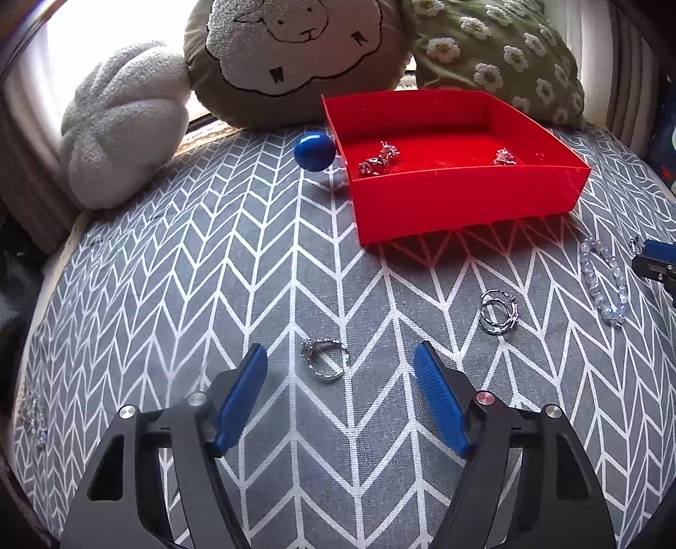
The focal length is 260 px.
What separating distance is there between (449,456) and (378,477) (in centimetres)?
3.4

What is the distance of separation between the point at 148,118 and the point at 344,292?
0.374 meters

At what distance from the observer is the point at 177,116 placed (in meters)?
0.286

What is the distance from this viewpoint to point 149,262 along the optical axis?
203 mm

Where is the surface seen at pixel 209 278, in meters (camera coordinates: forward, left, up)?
(0.177, 0.095, 0.002)

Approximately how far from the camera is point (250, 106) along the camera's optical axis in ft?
0.963

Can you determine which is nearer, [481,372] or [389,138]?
[481,372]

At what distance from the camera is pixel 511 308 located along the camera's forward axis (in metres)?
0.125

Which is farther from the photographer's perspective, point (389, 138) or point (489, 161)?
point (389, 138)

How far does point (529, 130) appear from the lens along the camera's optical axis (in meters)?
0.173

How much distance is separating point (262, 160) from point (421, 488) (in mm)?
326

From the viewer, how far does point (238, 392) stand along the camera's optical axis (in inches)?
3.11

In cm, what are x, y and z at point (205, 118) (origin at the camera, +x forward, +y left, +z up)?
(43.4, 28.8, 35.6)

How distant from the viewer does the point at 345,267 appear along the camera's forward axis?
0.531 feet

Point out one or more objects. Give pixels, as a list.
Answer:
- silver ring (323, 359)

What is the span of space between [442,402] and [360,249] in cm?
11.1

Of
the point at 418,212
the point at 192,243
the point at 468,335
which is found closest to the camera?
the point at 468,335

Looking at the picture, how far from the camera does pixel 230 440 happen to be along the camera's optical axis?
0.063 m
